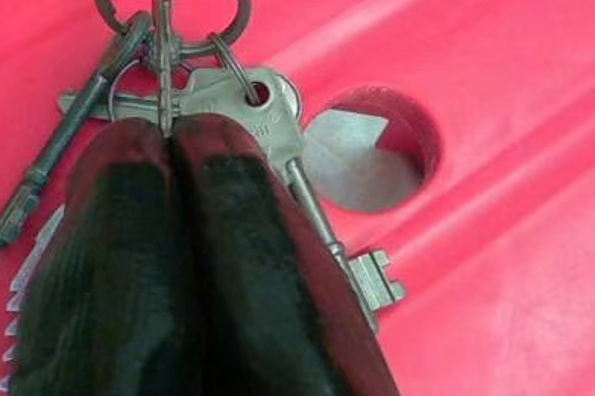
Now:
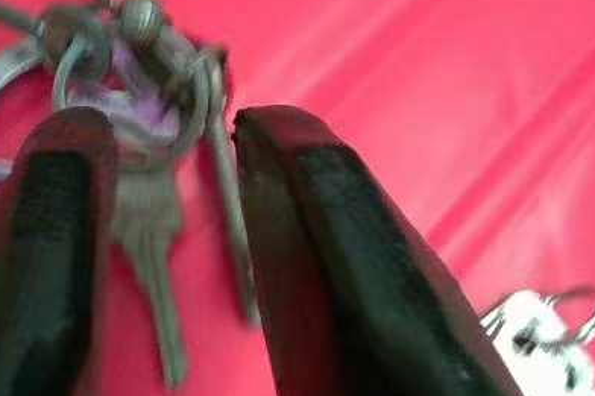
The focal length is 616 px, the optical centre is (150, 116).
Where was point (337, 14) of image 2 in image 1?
[578, 97]
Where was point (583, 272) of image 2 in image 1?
out of view
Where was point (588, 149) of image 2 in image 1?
out of view
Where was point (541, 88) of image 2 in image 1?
out of view
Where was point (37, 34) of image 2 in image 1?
moved
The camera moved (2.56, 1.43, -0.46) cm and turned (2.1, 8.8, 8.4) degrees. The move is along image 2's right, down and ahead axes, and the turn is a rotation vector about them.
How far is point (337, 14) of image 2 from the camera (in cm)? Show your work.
Match in image 1: (578, 97)
Lens distortion: small
Without the rotation = (578, 97) rotated by (-2.1, -8.8, -8.4) degrees = (445, 70)
Shift in x = 445 - 337 = 108 px
Pixels from centre = 445 - 150 = 295 px
Depth = (focal length × move right - pixels from centre × move ahead) / shift = (616 × 2.56 - 295 × (-0.46)) / 108 = (1576.96 - (-135.7)) / 108 = 1712.66 / 108 = 15.9 cm
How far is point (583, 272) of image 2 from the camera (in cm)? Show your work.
Match in image 1: out of view, so can't triangulate
Depth ≈ 12.9 cm
